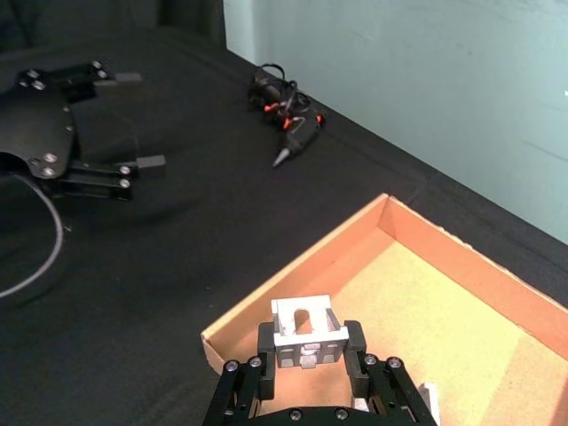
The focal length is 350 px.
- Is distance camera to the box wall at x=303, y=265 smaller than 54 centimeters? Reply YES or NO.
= YES
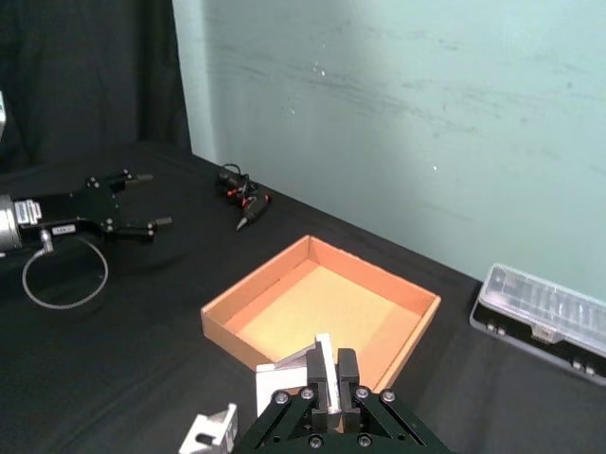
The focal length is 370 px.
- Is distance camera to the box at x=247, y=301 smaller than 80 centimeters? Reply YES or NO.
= YES
